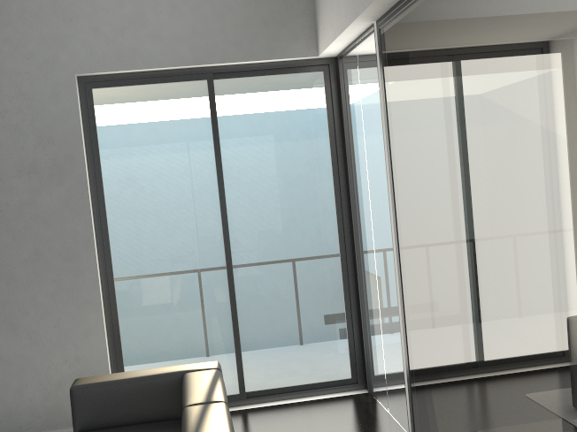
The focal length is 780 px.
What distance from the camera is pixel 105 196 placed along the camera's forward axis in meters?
6.07

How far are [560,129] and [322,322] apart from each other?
3.90m

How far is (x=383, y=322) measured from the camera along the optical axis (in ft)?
18.3

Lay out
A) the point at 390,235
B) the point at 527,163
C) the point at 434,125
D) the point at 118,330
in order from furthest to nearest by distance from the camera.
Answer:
the point at 118,330 → the point at 390,235 → the point at 434,125 → the point at 527,163

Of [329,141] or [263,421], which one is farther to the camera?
[329,141]

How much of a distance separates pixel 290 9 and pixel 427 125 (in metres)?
2.39

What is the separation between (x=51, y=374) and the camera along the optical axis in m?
5.96

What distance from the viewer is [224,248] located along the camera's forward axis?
620 cm

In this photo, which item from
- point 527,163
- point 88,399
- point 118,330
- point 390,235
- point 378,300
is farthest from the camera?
point 118,330

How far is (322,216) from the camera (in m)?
6.32

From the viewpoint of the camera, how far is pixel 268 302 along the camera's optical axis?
6287 millimetres

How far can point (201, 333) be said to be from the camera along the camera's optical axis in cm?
620

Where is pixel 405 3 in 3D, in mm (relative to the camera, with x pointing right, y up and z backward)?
(635, 1153, -4275)

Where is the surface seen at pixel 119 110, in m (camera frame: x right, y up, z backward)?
(-1.29, 0.81, -6.06)

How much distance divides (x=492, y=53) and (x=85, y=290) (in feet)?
12.6

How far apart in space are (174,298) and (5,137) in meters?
1.75

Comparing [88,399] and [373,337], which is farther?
[373,337]

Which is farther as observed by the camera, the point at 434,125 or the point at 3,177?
the point at 3,177

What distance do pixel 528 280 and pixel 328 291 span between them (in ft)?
11.1

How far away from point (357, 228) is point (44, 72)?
2.64m

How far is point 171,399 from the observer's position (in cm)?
476

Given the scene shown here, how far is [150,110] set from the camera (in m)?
6.09

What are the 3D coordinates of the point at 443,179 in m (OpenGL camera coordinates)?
(0.78, 0.18, -3.95)
